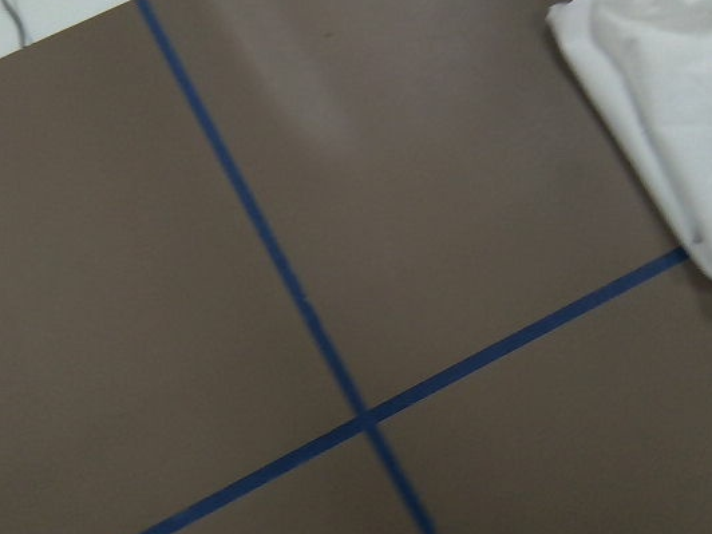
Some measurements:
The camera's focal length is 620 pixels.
Operator: How much farther from the camera is the point at (x=336, y=2) than the point at (x=454, y=459)? [inches] A rough figure will do.
Robot: 5 inches.
Operator: Quick one: depth of the point at (x=432, y=94)? [inches] A rough figure will do.
Robot: 19 inches.
Operator: Any idea how far the point at (x=336, y=2) is from the point at (x=387, y=269)? [inches] A rough figure will do.
Robot: 9 inches.
Operator: Which sits closer to the camera, the point at (x=177, y=170) or the point at (x=287, y=465), in this frame?
Robot: The point at (x=287, y=465).
